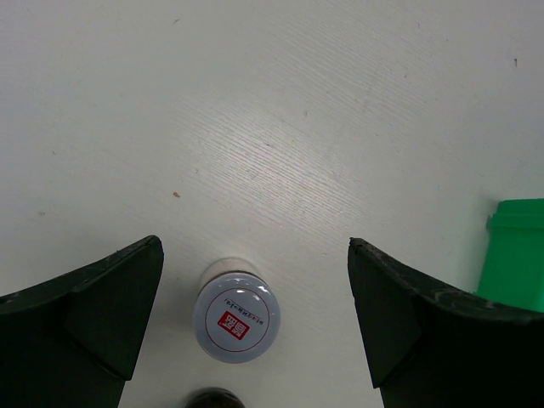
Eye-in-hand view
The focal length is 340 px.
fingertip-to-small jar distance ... 0.097 m.
